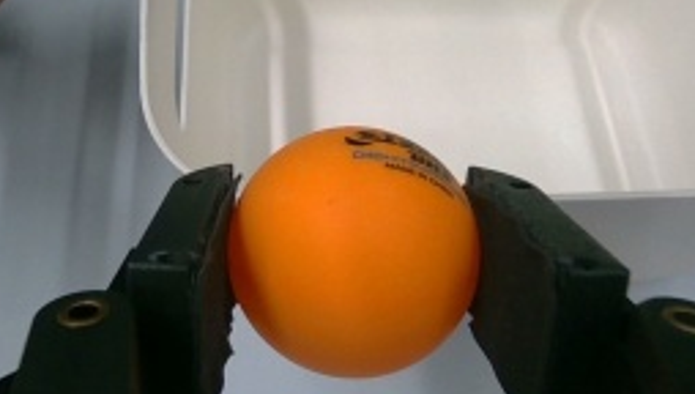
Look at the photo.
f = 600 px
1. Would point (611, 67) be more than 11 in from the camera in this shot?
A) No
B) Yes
B
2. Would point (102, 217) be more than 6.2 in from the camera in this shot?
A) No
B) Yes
B
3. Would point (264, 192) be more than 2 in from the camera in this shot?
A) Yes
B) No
A
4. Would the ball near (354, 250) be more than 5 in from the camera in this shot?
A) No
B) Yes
A
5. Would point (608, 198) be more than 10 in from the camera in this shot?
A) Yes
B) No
B
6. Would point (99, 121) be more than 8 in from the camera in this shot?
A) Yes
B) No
A
